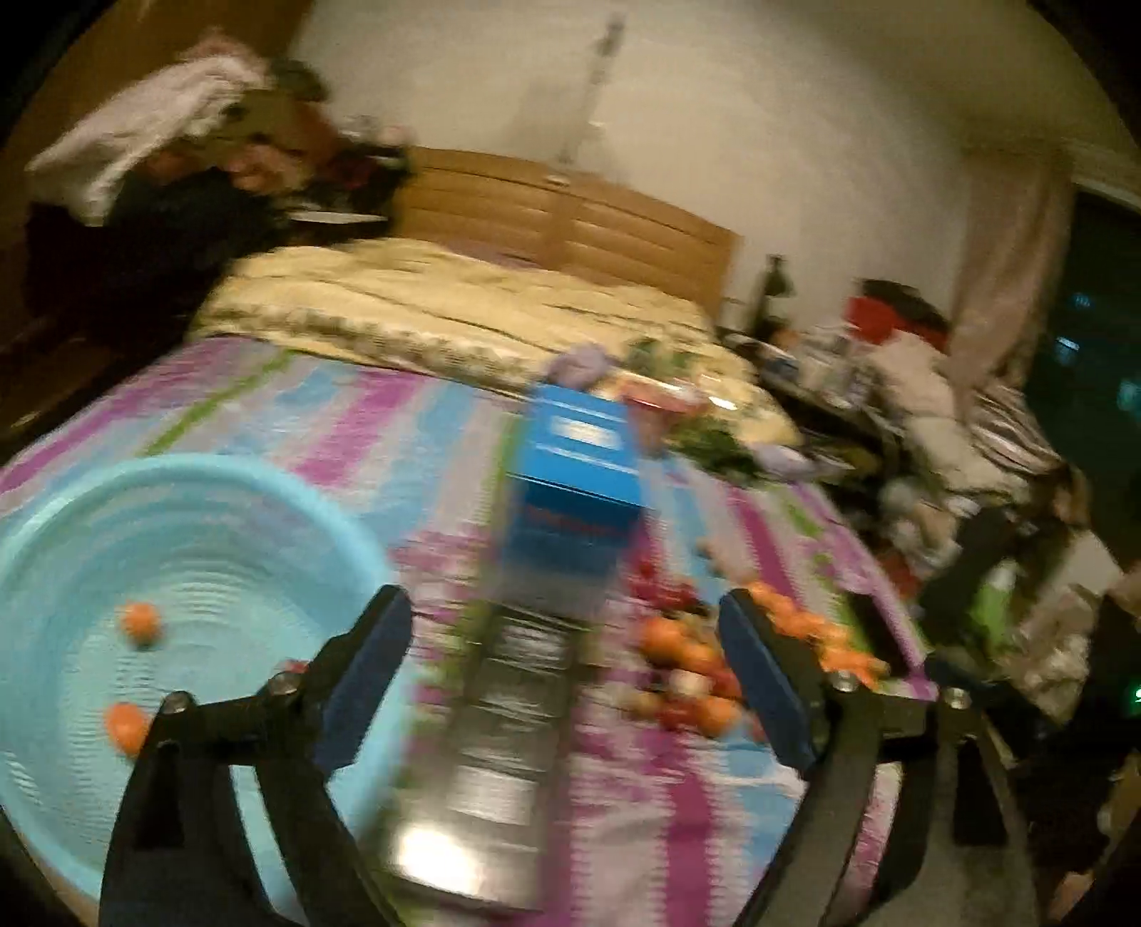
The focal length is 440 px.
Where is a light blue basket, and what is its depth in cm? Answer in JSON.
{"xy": [251, 567], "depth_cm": 29.7}
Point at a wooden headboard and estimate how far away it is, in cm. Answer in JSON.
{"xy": [584, 227], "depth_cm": 156.9}
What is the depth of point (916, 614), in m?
1.076
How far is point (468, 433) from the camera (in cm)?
64.6
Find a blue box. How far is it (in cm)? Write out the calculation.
Location: (572, 493)
Opposite edges: (507, 489), (637, 521)
Size in the image = sqrt((637 - 507)^2 + (521 - 489)^2) = 134 px
True size: about 7.7 cm
Depth = focal length * true size / size in the image = 440 * 7.7 / 134 = 25.3 cm
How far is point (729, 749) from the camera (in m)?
0.316
